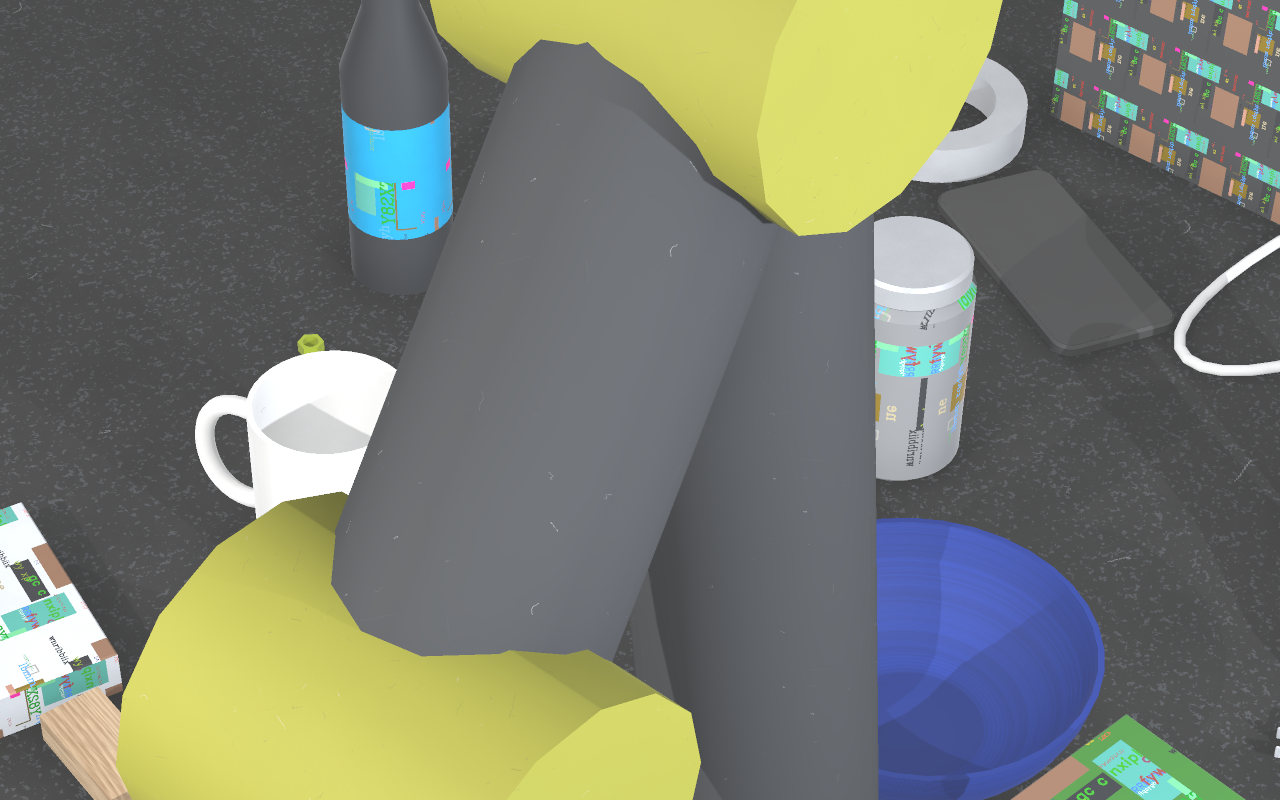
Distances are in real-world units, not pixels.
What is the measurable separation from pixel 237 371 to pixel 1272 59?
2.033ft

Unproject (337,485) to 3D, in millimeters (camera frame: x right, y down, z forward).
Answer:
(-147, 42, 1393)

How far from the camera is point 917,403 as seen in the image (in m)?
1.487

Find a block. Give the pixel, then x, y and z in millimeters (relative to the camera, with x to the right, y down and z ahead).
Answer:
[87, 742], at (-262, 162, 1355)

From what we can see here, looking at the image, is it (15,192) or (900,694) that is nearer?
(900,694)

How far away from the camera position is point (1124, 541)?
1.496m

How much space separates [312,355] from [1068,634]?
401mm

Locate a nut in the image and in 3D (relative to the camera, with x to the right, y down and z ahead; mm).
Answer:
(311, 342), at (-185, -32, 1608)

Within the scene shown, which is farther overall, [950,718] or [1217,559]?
[1217,559]

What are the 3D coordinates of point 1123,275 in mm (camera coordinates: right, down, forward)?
(280, -72, 1656)

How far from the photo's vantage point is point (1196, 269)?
65.93 inches

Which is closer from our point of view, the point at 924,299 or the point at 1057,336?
the point at 924,299

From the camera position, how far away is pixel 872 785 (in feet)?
3.363

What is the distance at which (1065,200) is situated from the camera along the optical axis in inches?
67.36

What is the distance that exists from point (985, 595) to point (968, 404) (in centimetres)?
18.6

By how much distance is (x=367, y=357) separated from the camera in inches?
56.69

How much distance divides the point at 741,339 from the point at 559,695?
0.455ft

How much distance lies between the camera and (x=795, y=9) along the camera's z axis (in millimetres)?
709

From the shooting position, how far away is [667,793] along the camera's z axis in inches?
30.96
